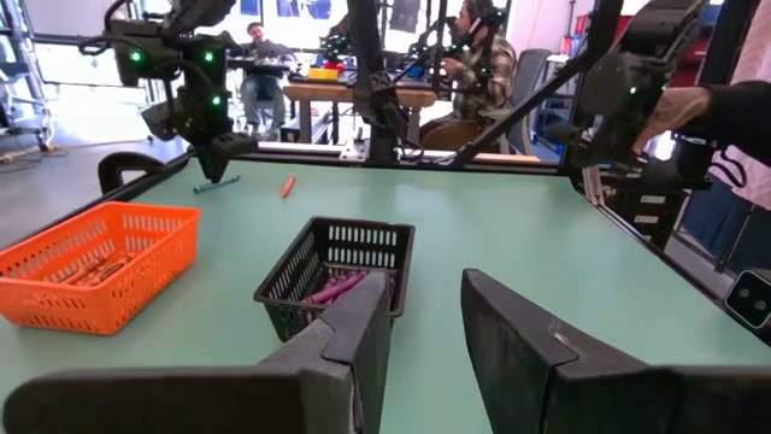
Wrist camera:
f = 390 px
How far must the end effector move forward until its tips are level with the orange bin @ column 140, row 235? It's 12.0in.
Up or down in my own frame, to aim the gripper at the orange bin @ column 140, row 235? You'd move down.
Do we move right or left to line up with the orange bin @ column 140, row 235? Left.
